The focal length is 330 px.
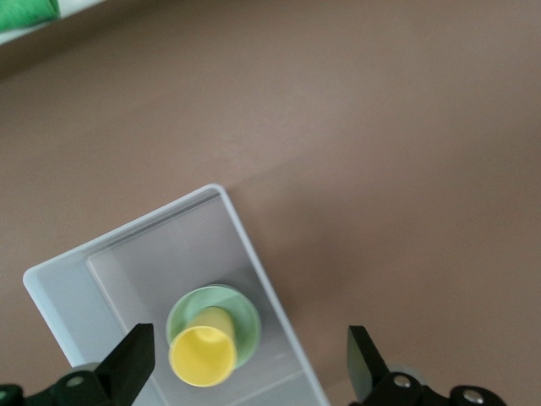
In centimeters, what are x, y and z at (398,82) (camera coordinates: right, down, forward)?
(17.6, -17.4, 45.7)

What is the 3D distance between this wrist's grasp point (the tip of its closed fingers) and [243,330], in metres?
0.31

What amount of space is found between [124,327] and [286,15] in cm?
49.4

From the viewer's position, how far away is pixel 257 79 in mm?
448

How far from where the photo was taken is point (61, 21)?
1.364 feet

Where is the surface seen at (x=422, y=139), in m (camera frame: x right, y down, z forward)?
(0.213, -0.096, 0.465)

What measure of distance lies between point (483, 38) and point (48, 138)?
2.033 ft

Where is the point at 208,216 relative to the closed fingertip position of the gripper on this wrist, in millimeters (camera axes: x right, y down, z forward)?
(-81, -49, 296)

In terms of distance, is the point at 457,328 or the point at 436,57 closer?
the point at 436,57

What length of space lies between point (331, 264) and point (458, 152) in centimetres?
24.4

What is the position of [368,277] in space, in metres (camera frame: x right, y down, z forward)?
(0.139, 0.104, 0.480)

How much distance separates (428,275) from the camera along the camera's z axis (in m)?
0.48

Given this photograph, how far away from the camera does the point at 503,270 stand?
0.49m

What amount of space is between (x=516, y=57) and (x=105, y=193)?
0.61 metres

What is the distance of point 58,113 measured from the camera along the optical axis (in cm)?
44.0

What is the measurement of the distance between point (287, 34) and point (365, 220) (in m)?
0.28

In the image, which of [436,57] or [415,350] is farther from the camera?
[415,350]

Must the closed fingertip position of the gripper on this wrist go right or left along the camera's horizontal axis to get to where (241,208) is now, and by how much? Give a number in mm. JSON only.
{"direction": "left", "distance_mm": 34}

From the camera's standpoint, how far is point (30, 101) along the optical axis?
1.435 ft

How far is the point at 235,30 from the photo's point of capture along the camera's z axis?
44.1 centimetres

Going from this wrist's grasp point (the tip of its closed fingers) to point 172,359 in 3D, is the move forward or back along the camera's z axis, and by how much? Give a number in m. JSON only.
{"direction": "forward", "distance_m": 0.210}

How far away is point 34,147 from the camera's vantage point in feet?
1.45

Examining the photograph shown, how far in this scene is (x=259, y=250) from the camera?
1.541ft

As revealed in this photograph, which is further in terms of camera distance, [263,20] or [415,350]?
[415,350]

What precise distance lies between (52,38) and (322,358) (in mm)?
579
